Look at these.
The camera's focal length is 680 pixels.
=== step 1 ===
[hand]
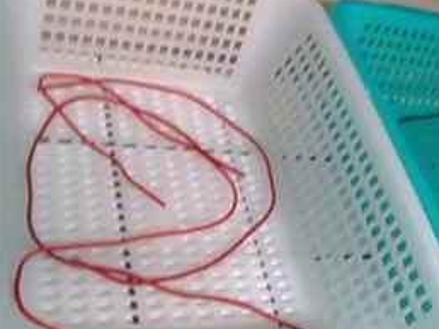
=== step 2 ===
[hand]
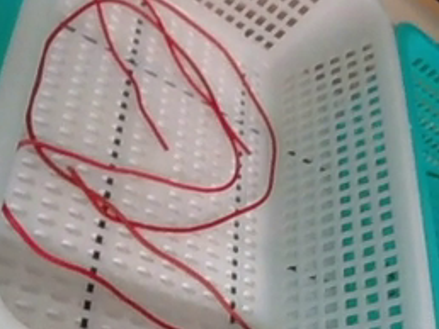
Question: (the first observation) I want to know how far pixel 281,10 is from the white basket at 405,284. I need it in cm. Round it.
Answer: About 25 centimeters, straight-line.

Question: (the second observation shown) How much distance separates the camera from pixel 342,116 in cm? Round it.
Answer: About 48 centimeters.

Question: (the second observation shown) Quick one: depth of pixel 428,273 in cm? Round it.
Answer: The depth is 39 centimeters.

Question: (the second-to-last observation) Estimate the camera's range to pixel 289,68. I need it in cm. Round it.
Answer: I'd say 55 centimeters.

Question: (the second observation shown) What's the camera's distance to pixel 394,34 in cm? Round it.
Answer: Roughly 50 centimeters.

